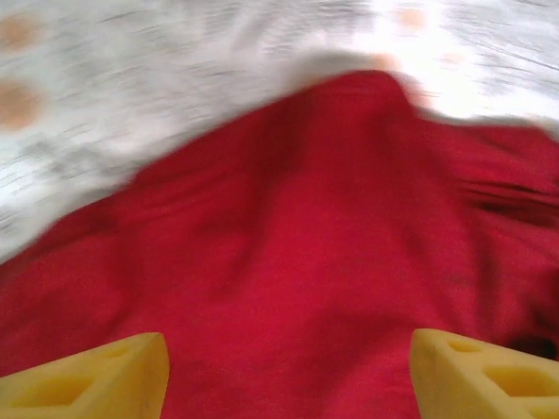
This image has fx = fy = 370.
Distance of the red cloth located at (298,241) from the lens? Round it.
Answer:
0.20 metres.
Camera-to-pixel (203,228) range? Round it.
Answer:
0.20 metres.
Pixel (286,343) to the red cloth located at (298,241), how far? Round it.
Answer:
0.06 metres.
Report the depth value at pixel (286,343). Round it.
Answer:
0.21 metres.
